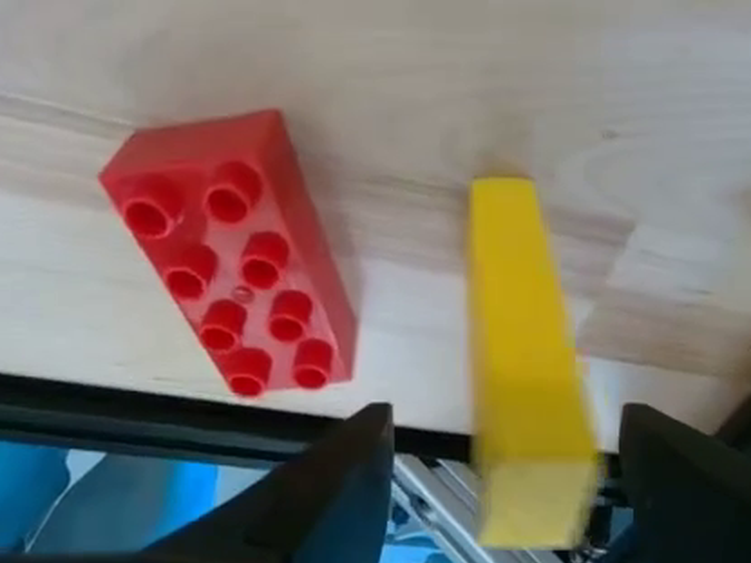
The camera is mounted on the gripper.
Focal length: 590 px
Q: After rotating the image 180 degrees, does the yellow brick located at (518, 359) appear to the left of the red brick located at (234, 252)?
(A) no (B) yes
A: (B)
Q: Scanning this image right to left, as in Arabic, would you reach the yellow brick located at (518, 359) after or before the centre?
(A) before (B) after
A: (A)
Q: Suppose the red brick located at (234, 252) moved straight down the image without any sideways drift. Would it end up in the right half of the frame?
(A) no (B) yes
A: (A)
